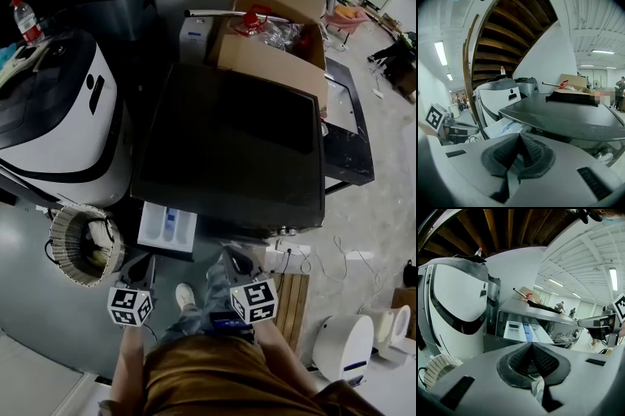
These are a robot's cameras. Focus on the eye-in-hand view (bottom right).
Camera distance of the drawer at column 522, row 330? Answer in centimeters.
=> The camera is 22.2 centimeters from the drawer at column 522, row 330.
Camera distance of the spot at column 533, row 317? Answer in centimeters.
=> The camera is 23.0 centimeters from the spot at column 533, row 317.
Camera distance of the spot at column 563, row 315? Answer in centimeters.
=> The camera is 47.4 centimeters from the spot at column 563, row 315.
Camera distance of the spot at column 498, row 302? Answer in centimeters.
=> The camera is 125.1 centimeters from the spot at column 498, row 302.
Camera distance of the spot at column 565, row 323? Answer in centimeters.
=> The camera is 25.6 centimeters from the spot at column 565, row 323.
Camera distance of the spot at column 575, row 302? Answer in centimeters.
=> The camera is 398.2 centimeters from the spot at column 575, row 302.
